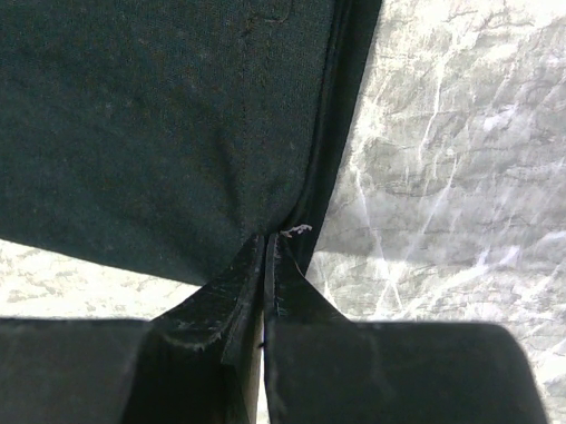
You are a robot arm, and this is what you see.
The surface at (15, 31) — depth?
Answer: 4.9 inches
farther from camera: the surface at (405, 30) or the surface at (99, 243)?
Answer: the surface at (99, 243)
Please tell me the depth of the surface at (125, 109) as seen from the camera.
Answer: 5.2 inches
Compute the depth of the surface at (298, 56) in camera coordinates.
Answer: 4.6 inches
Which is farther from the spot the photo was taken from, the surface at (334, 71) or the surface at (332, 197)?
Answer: the surface at (332, 197)
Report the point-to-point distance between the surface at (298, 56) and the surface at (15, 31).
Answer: 3.3 inches
